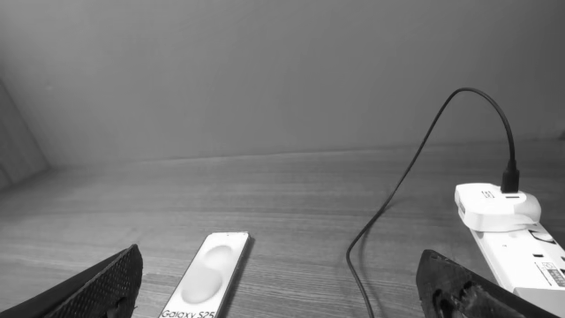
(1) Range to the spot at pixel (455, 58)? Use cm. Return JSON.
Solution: {"result_cm": 49.8}
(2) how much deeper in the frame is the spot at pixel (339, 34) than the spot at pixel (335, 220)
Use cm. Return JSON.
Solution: {"result_cm": 11.8}
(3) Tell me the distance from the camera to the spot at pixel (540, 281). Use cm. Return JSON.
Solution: {"result_cm": 24.5}
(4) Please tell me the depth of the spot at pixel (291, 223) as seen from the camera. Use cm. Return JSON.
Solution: {"result_cm": 42.2}
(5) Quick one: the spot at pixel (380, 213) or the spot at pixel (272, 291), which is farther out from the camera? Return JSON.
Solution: {"result": "spot at pixel (380, 213)"}
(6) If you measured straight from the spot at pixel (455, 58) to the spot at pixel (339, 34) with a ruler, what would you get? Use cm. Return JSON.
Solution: {"result_cm": 20.8}
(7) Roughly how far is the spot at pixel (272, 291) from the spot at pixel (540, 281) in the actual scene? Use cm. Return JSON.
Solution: {"result_cm": 24.8}
